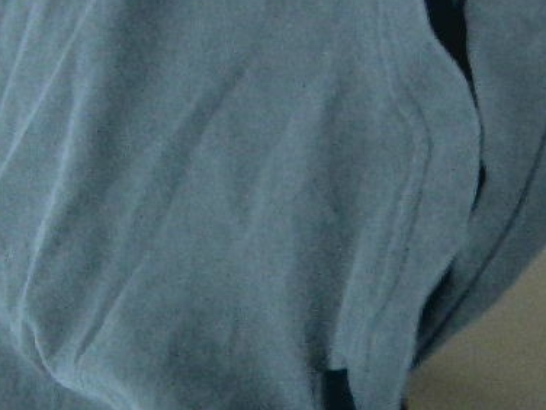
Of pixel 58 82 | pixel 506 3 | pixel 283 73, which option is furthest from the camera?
pixel 58 82

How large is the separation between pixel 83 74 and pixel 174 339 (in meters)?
0.100

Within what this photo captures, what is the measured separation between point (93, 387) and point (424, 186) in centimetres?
16.4

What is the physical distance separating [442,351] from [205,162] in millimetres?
101

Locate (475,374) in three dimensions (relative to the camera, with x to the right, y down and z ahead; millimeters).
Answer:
(56, 47, 187)

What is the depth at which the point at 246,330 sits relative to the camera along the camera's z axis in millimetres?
231

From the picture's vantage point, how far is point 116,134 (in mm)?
233

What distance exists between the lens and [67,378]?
0.286 metres

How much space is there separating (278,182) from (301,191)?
0.42 inches

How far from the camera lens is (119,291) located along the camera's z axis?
0.258 m

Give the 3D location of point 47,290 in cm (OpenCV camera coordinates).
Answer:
(-8.7, 3.3, 26.6)

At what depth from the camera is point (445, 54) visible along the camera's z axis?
180 mm

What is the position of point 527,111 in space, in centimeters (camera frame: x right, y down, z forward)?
(6.6, -2.4, 16.9)

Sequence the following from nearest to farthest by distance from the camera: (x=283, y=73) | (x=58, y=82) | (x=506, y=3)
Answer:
(x=506, y=3), (x=283, y=73), (x=58, y=82)

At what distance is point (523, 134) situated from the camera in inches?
6.70

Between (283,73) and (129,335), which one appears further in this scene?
(129,335)

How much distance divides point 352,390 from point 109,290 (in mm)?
140

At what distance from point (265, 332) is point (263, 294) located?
0.012m

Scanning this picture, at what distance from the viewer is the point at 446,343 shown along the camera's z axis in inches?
7.51

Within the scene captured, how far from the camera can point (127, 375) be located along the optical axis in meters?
0.255

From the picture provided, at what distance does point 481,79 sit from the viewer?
0.571 ft

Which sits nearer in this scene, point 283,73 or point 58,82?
point 283,73
